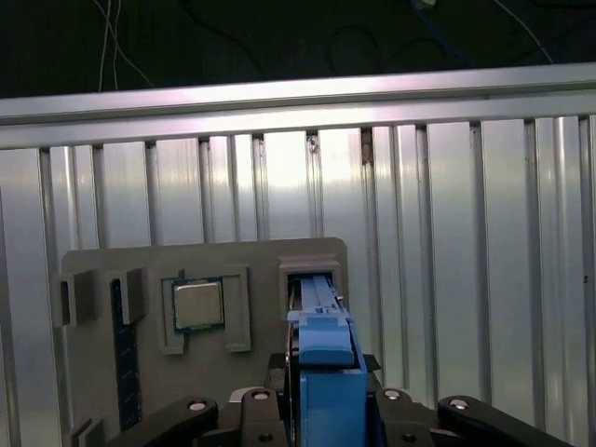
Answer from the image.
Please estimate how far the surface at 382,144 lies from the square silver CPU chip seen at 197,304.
0.175 metres
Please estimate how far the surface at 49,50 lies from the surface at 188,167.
1.166 metres
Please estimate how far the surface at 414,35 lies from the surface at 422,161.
0.998 metres
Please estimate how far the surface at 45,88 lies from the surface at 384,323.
1.269 metres
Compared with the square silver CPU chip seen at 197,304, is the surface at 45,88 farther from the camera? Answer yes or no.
yes
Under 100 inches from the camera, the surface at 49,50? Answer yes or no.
yes
